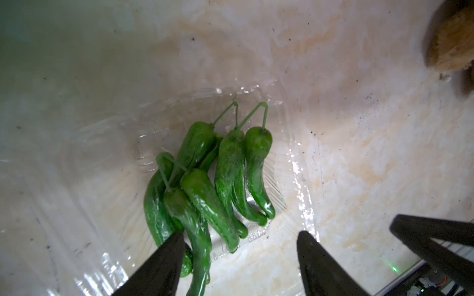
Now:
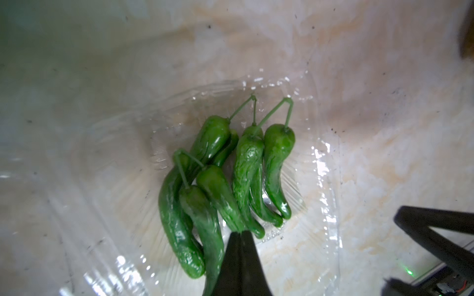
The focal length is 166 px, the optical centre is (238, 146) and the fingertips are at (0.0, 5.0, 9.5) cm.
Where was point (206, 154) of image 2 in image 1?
[194, 158]
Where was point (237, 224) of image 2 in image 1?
[220, 226]
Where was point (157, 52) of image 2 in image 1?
[144, 62]
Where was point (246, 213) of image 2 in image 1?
[230, 213]
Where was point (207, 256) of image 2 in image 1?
[193, 255]
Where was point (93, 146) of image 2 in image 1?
[81, 149]
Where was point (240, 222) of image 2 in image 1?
[223, 224]
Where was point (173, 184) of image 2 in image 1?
[158, 186]
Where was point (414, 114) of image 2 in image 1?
[387, 117]
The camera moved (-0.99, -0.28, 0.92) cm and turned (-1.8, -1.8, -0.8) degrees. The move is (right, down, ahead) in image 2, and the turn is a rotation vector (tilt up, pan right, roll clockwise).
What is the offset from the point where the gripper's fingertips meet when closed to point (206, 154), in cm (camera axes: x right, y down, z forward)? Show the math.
Match in image 1: (194, 158)
Lens distortion: small, but non-square pixels can throw off triangulation
Estimated depth: about 11.5 cm
Right of the camera = (x - centre x) * depth / focal length = (206 - 238) * 11.5 / 166 = -2.2 cm
Down from the camera = (y - centre y) * depth / focal length = (154 - 146) * 11.5 / 166 = 0.6 cm
Offset = (right, down, depth) - fingertips = (-2.2, 0.6, 11.5) - (0.0, 5.0, 9.5) = (-2.2, -4.4, 2.0) cm
Would closing now pinch that exact spot? no
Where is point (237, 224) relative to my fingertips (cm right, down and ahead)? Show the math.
Match in image 1: (220, 226)
Lens distortion: small
With the camera's turn undone = (220, 226) rotated by (1.8, 1.8, 0.8) degrees = (224, 219)
Disparity in x = 224 - 237 = -13 px
Pixels from centre = 224 - 238 = -14 px
Depth = (focal length * move right - pixels from centre * move ahead) / disparity = (166 * (-0.99) - (-14) * 0.92) / (-13) = (-164.34 - (-12.88)) / (-13) = -151.46 / (-13) = 11.7 cm
Right of the camera: about 0.0 cm
Down from the camera: about 5.1 cm
Offset = (right, down, depth) - fingertips = (0.0, 5.1, 11.7) - (0.0, 5.0, 9.5) = (0.0, 0.1, 2.2) cm
Would closing now pinch that exact spot? no
